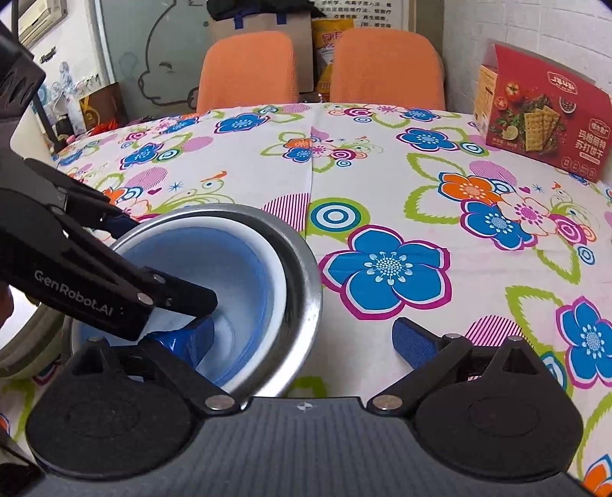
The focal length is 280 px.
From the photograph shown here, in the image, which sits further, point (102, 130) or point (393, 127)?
point (102, 130)

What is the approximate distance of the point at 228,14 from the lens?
2.771 feet

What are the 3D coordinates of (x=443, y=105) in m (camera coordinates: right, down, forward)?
(0.439, -0.462, 0.754)

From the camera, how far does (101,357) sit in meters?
0.066

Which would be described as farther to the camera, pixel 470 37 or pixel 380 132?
pixel 470 37

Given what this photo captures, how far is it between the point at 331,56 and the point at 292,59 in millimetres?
388

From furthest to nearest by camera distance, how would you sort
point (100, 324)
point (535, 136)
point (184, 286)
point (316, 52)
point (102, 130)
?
point (102, 130) > point (316, 52) > point (535, 136) > point (184, 286) > point (100, 324)

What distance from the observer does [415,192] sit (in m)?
0.248

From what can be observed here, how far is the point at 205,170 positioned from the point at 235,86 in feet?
2.231

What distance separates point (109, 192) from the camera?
11.76 inches

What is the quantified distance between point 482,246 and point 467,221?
30mm

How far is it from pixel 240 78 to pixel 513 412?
0.989 meters

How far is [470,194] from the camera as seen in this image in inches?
9.58

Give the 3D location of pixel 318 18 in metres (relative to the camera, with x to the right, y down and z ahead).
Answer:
(0.051, -1.000, 0.934)

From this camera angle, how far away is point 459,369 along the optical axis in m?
0.075

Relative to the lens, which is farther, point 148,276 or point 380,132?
point 380,132

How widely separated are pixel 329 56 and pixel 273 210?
1099mm

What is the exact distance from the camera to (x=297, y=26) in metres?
0.882

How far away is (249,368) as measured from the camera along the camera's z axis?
91mm

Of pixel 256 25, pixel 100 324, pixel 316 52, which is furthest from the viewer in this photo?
pixel 316 52

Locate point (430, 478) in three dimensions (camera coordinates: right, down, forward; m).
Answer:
(0.021, 0.038, 0.033)

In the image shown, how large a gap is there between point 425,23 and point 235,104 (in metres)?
0.948

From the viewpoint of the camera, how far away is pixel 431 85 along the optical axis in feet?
2.403
